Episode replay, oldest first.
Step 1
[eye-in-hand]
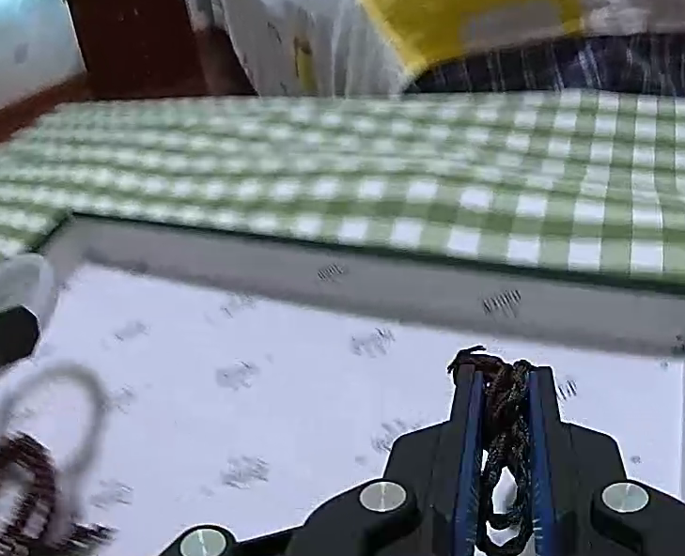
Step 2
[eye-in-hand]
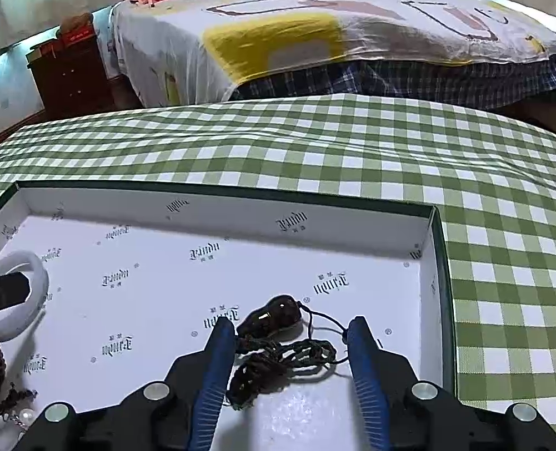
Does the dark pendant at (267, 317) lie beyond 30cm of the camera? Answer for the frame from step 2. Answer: no
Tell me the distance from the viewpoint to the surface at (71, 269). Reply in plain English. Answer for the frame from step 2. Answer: In camera coordinates, the surface at (71, 269) has a depth of 20.1cm.
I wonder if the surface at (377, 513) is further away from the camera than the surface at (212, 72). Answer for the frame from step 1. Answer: no
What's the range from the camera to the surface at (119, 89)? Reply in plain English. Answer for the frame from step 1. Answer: Judging by eye, the surface at (119, 89) is 204.7cm from the camera.
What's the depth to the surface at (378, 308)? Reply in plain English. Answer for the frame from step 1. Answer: The range from the camera to the surface at (378, 308) is 24.8cm.
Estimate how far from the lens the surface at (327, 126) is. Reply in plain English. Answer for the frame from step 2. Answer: Looking through the camera, the surface at (327, 126) is about 34.3cm away.
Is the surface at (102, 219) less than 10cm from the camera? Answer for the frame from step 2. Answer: no
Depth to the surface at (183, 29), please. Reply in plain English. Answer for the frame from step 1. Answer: The camera's distance to the surface at (183, 29) comes out to 199.0cm.
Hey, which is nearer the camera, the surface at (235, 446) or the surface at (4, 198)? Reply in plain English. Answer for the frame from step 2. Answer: Of the surface at (235, 446) and the surface at (4, 198), nearest the camera position is the surface at (235, 446).
